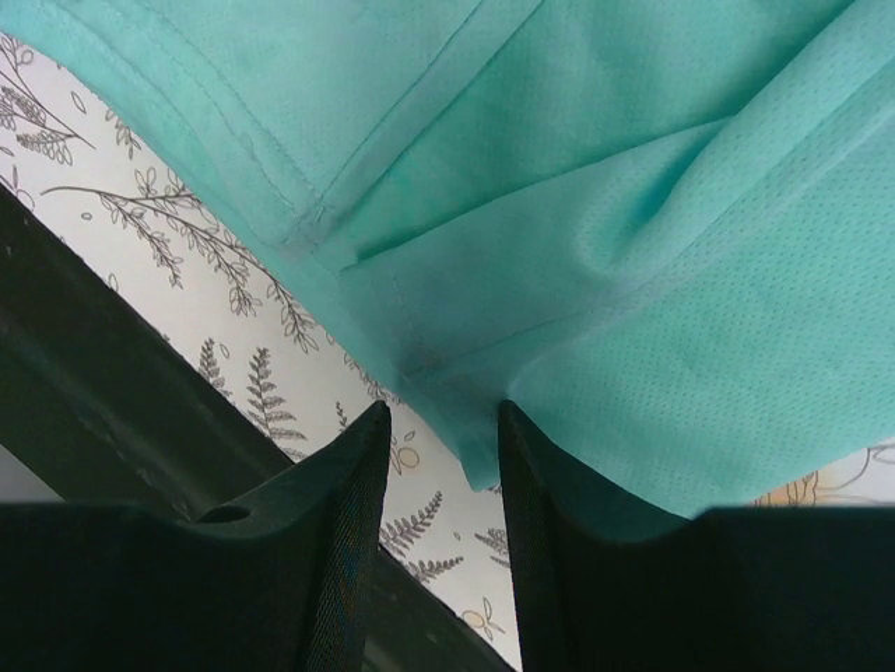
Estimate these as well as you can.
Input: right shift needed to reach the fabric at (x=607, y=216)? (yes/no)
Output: yes
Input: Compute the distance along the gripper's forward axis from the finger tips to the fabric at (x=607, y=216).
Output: about 1.2 cm
